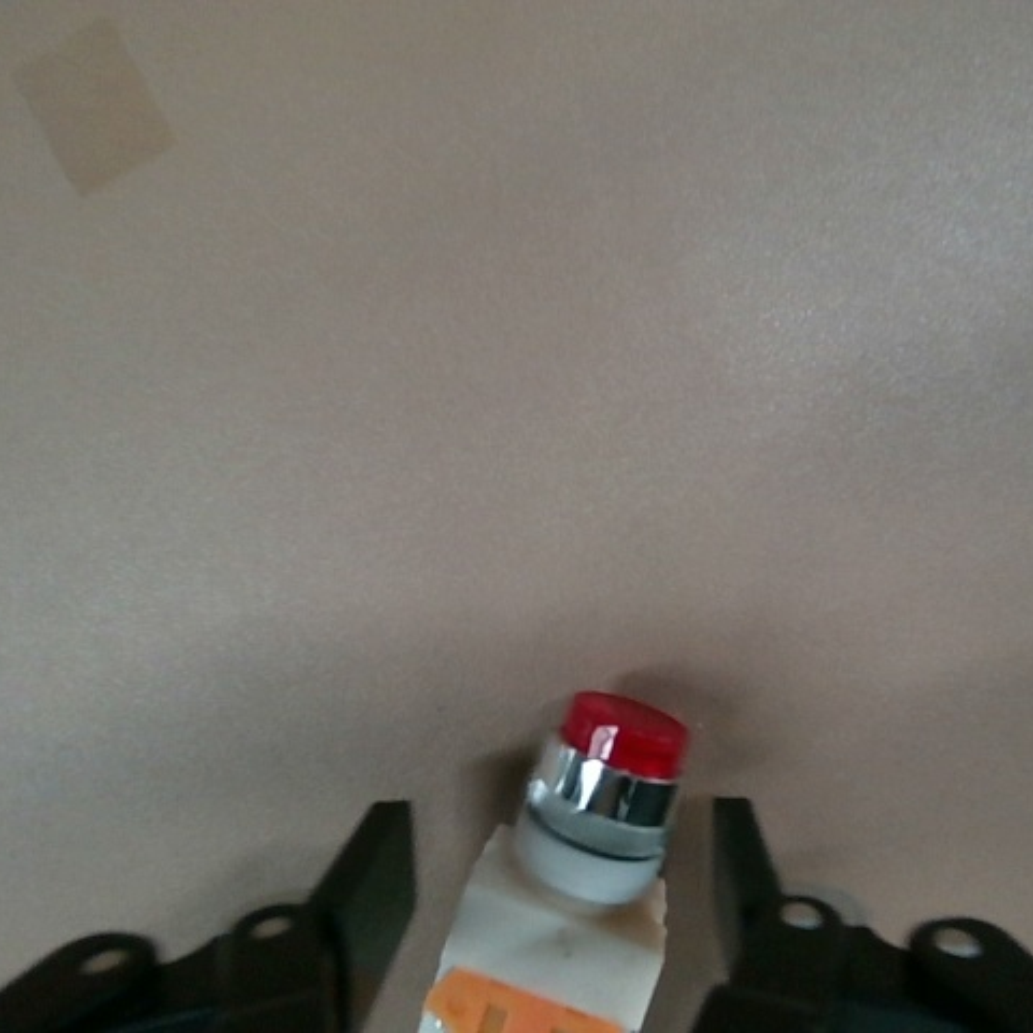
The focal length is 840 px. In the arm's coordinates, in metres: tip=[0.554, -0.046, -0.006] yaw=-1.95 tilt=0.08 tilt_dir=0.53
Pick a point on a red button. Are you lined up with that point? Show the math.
Red button: pixel (625, 732)
Spot straight below the gripper: (563, 841)
Gap right in the image: about 0.013 m
Gap up in the image: about 0.026 m
Image right, in the arm's axes = (cos(yaw), sin(yaw)) = (cos(-1.95), sin(-1.95)) = (-0.370, -0.929)
Image up, in the arm's axes = (-sin(yaw), cos(yaw)) = (0.929, -0.370)
Move = gap right * image right + gap up * image up = 0.013 * (-0.370, -0.929) + 0.026 * (0.929, -0.370) = (0.019, -0.022) m
Target = tip + move = (0.554, -0.046) + (0.019, -0.022) = (0.573, -0.068) m
Length of the move = sqrt(0.019^2 + (-0.022)^2) = 0.029 m
Lined up (within 0.02 m)? 0.029 >= 0.02, so no
